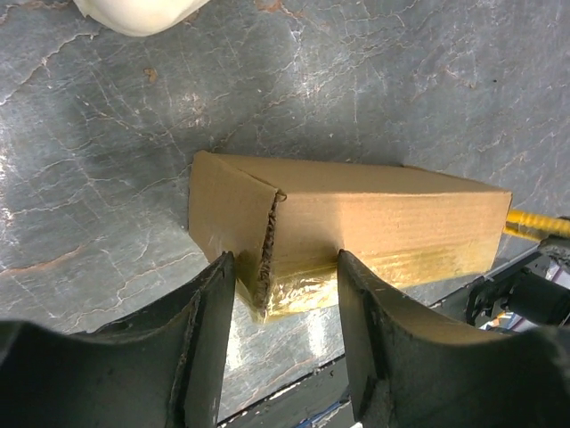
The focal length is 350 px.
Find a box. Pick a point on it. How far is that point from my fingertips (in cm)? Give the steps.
Where the fingertips would meet: pixel (284, 260), depth ≈ 14.9 cm
Box: pixel (420, 226), depth ≈ 17.2 cm
Ahead = object depth − fingertip depth = 17.2 − 14.9 = 2.3 cm
Right of the fingertips ≈ 6.7 cm
Down from the fingertips ≈ -1.3 cm
Straight-line distance = √(ahead² + right² + down²) = √(2.3² + 6.7² + (-1.3)²) = 7.2 cm
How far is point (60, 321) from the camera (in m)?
0.189
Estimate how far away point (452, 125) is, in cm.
31.0
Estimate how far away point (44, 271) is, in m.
0.176
